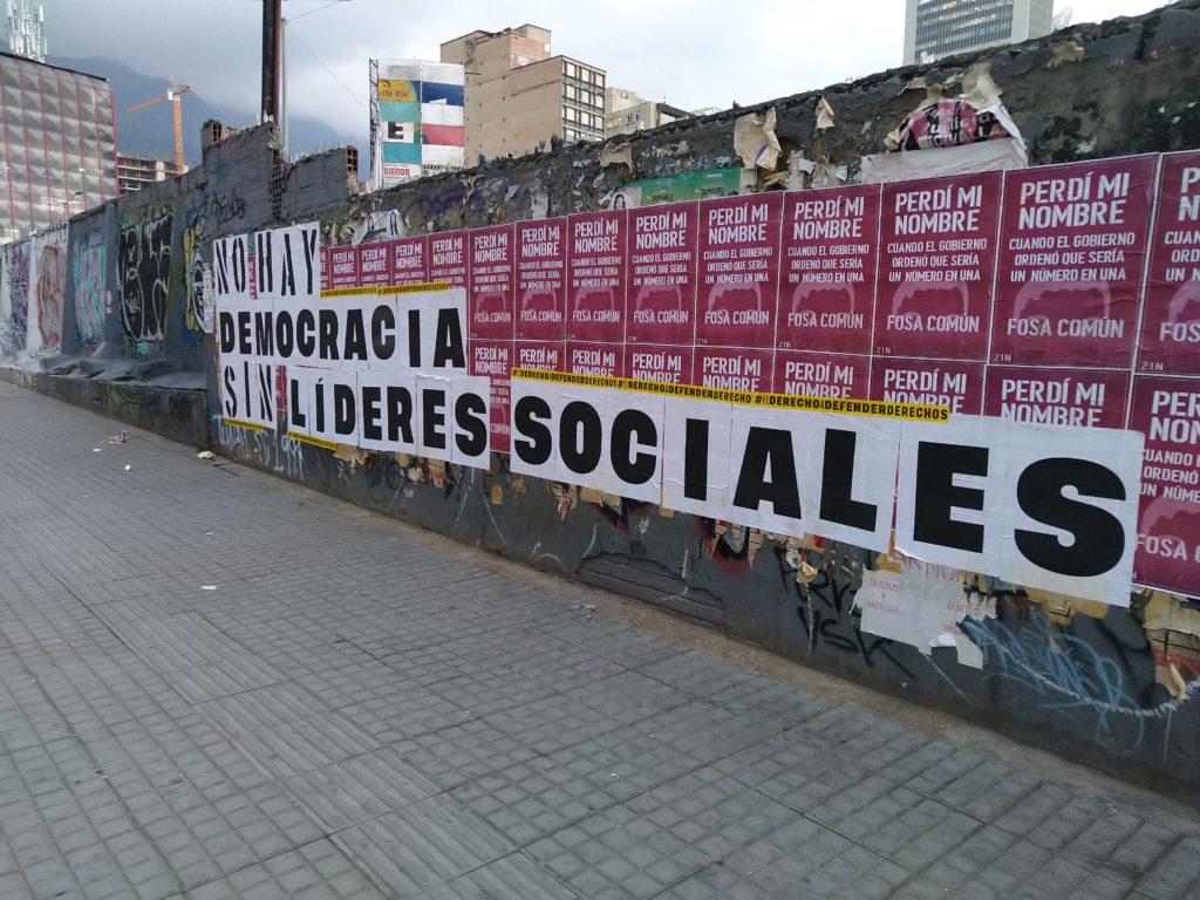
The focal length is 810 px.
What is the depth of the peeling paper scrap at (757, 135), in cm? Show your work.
Edge pixels: (770, 107), (770, 170)
Real size: about 37.4 cm
Apparent size = 170 - 107 = 63 px
Distance = focal length * real size / apparent size = 810 * 37.4 / 63 = 480.9 cm
